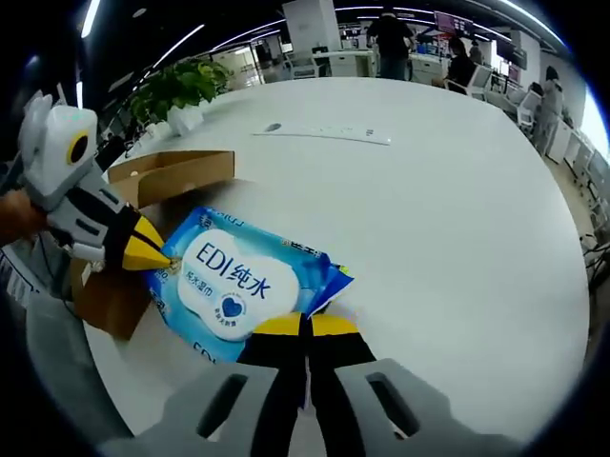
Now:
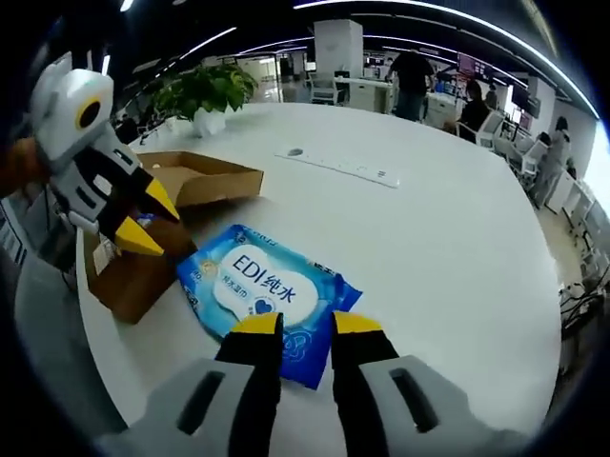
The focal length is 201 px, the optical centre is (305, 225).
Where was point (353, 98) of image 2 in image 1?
[334, 71]
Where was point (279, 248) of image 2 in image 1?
[247, 227]
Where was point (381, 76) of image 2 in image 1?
[360, 46]
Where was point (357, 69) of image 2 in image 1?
[335, 43]
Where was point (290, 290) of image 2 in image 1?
[262, 282]
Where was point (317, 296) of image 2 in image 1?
[299, 285]
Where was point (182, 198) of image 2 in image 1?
[145, 198]
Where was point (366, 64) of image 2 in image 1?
[343, 36]
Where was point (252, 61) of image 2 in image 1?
[227, 54]
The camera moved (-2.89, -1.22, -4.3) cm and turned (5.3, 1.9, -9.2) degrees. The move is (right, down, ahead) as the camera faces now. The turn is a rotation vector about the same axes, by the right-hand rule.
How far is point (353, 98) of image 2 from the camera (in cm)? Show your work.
In image 1: (334, 71)
Lens distortion: too large to triangulate
Estimated depth ≈ 256.8 cm
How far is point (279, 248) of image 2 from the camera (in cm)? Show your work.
In image 1: (247, 227)
Lens distortion: small
Without the rotation = (247, 227) rotated by (-5.3, -1.9, 9.2) degrees = (238, 236)
Parallax in x = 238 − 279 = -41 px
Pixels from centre = 238 − 305 = -67 px
Depth = (focal length × move right − pixels from centre × move ahead) ÷ parallax = (201 × (-2.89) − (-67) × (-4.3)) ÷ (-41) = (-580.89 − 288.1) ÷ (-41) = -868.99 ÷ (-41) = 21.2 cm
